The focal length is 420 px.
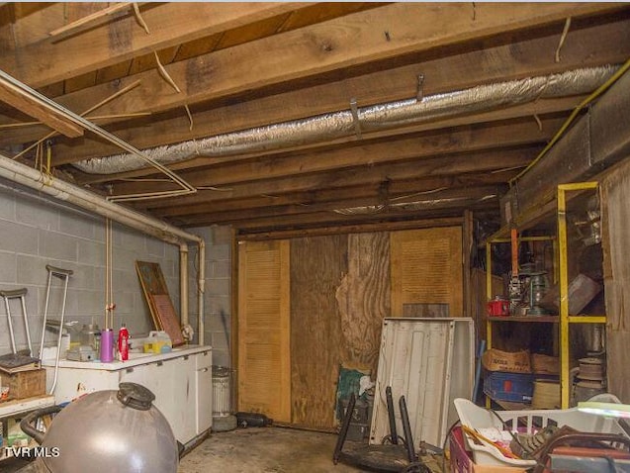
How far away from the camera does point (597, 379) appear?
6.11 feet

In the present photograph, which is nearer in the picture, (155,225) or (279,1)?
(279,1)

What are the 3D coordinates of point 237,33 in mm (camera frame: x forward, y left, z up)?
(1617, 297, 784)

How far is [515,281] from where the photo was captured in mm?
2731

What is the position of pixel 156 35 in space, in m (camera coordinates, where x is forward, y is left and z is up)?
(1.42, 0.54, 0.68)

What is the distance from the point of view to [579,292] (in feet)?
6.63

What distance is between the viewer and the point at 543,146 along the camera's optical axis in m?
2.51

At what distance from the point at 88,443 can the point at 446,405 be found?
3.08 metres

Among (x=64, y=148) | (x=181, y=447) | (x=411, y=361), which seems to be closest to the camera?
(x=181, y=447)

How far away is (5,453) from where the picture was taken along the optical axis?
88.0 inches

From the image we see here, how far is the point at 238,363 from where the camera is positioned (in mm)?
4450

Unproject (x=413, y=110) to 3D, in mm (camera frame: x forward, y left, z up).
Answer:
(1823, -430, 549)

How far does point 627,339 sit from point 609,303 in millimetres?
180

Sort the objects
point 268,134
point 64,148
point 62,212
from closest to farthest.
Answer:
point 268,134, point 64,148, point 62,212

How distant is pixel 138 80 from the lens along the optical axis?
183 centimetres

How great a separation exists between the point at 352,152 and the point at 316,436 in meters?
2.76

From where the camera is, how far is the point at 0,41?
1.64 m

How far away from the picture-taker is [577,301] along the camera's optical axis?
2014 mm

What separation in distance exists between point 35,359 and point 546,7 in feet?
9.90

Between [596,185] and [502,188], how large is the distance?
1475 mm

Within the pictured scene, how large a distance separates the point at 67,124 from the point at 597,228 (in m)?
2.37

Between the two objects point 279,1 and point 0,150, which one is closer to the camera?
point 279,1
